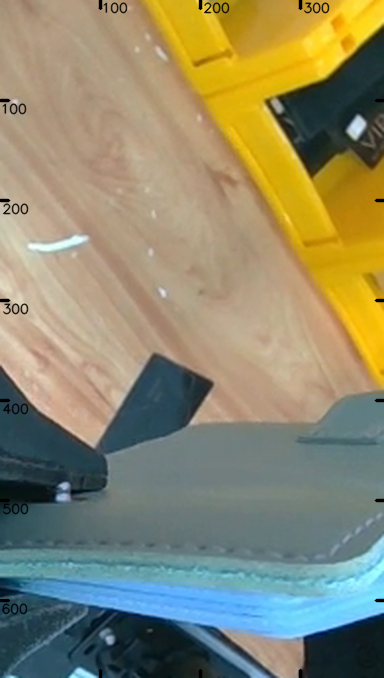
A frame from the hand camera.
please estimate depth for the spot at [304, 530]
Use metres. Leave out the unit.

0.106

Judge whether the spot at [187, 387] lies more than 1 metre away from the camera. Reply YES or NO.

NO

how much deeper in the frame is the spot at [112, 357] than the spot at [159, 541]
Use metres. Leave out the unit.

0.420

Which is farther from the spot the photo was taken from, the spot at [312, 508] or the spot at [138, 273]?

spot at [138, 273]

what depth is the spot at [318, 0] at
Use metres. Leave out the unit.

0.424

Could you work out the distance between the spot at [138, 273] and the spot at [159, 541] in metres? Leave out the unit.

0.410

